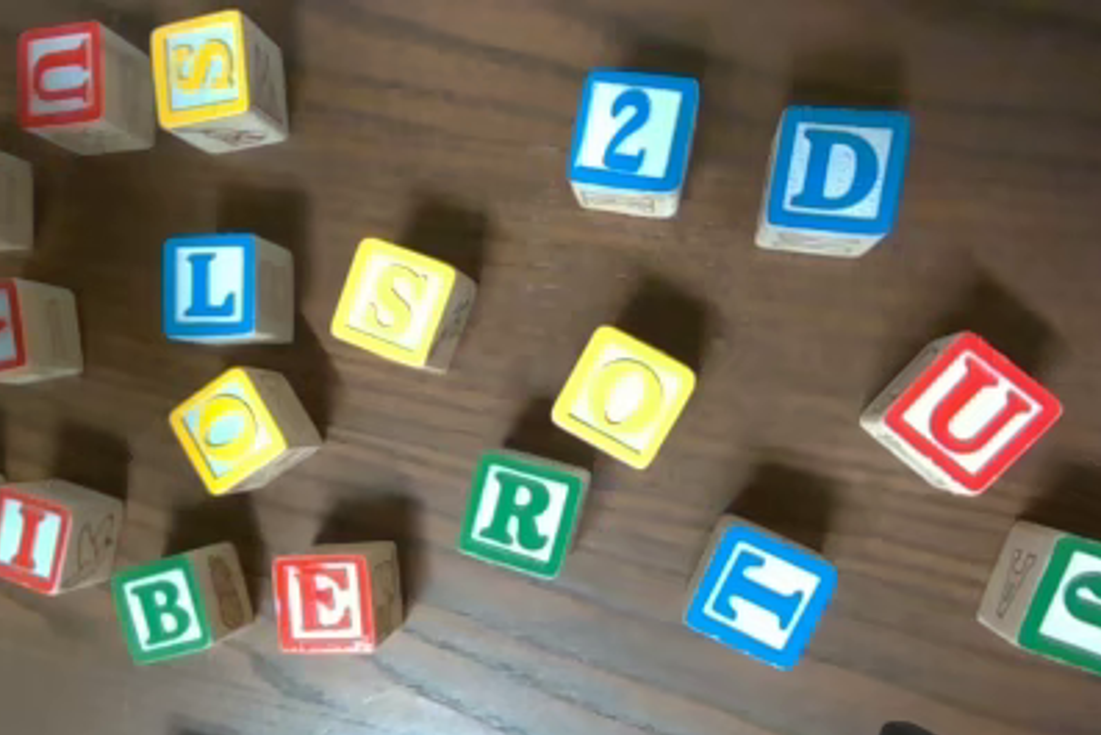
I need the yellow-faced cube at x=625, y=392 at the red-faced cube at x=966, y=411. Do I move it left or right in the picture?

right

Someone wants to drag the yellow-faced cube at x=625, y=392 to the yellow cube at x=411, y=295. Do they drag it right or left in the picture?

left

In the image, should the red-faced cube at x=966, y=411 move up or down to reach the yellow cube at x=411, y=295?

up

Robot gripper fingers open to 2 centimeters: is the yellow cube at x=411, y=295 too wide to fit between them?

Yes.

